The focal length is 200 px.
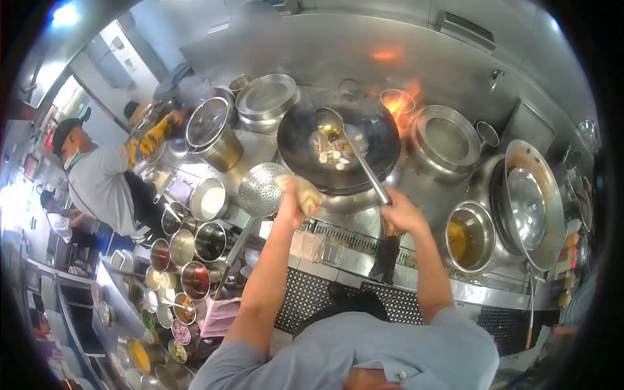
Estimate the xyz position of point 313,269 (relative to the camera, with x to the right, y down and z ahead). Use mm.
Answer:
(79, 519, 1360)

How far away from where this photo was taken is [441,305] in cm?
29.7

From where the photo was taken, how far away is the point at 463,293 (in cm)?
49.8

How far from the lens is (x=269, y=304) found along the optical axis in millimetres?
361

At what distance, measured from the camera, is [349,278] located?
1.28 meters

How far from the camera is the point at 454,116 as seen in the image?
61.8cm

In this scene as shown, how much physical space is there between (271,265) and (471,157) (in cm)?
88.1

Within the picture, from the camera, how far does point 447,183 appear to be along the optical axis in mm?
686

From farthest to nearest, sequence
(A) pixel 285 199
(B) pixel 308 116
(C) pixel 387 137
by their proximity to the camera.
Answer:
(B) pixel 308 116 > (C) pixel 387 137 > (A) pixel 285 199

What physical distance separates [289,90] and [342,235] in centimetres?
73.4

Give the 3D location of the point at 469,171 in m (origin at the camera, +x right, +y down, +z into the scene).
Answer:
(0.721, -0.109, 0.635)

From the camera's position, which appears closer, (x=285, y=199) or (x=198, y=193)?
(x=285, y=199)

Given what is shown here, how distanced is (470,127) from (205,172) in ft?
4.27

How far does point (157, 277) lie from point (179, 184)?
0.47 m

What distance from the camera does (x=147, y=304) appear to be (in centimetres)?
62.6

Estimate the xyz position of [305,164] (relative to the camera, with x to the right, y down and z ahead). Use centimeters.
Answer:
(0.9, -12.3, 74.2)

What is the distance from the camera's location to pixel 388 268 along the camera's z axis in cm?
56.8

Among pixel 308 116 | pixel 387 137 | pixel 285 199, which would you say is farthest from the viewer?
pixel 308 116

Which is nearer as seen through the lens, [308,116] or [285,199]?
[285,199]

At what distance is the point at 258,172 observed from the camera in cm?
82.3

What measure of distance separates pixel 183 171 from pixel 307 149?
0.78m

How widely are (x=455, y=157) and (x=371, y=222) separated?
1.533 ft
